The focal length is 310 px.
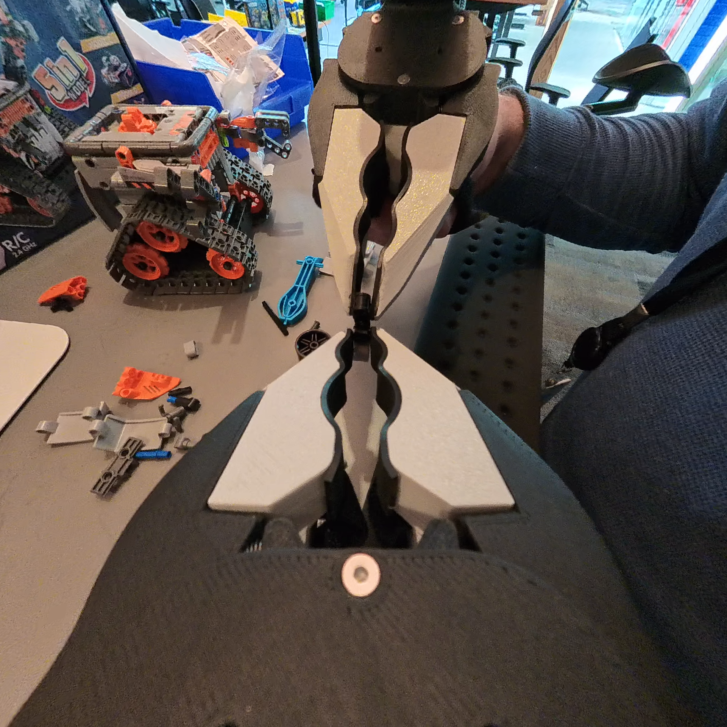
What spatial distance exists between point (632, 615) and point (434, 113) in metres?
0.192

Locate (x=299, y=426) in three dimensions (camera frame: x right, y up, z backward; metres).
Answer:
(-0.017, -0.017, -0.082)

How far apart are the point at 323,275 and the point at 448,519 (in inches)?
11.48

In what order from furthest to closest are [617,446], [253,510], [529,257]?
[529,257]
[617,446]
[253,510]

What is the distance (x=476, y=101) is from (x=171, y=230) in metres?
0.251

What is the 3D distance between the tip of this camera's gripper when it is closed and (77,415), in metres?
0.232

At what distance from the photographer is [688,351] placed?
15.7cm

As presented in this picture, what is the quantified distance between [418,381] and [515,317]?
8.00 inches

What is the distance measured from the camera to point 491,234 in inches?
12.82

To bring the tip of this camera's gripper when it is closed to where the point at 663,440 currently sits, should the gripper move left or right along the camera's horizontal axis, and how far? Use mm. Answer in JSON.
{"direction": "right", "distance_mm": 143}

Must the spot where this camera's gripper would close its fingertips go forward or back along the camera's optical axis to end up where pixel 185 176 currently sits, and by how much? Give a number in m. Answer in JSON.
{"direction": "forward", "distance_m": 0.040}

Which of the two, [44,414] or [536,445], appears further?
[44,414]

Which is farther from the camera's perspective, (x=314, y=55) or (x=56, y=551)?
(x=314, y=55)

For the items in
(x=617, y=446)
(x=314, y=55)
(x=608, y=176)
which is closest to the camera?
(x=617, y=446)

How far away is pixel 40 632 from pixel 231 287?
263 mm

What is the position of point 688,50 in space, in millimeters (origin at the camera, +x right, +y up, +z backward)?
(3125, 3009, -2932)

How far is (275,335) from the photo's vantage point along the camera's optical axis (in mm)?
275

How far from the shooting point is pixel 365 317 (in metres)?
0.137

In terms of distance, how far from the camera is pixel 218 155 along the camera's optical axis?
0.932 feet

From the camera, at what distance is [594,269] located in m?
1.997

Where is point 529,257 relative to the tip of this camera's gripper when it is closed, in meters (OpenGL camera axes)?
(0.167, 0.091, -0.155)

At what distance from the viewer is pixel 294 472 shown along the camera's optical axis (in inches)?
2.76

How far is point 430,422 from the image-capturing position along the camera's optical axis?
83 mm

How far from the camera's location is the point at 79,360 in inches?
10.14

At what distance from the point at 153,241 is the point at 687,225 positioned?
0.476 meters

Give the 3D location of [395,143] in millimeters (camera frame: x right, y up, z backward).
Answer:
(17, 118, -164)
